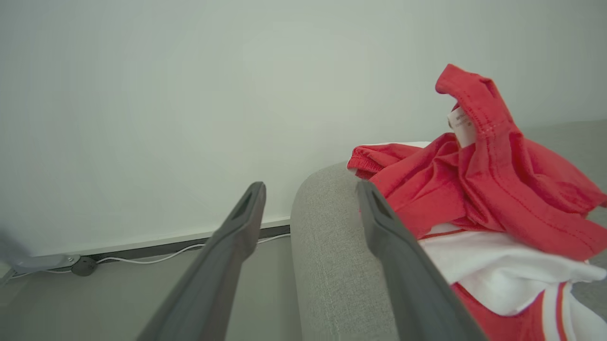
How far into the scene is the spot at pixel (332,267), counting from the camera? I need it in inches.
11.1in, roughly.
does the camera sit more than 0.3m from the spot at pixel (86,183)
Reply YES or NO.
YES
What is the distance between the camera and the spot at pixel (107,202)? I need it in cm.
Depth: 63.2cm.
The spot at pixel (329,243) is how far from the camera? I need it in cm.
31.2cm or so.
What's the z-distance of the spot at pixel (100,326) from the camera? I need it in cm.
55.3cm.
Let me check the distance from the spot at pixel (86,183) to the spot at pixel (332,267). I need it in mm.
They're about 685mm apart.
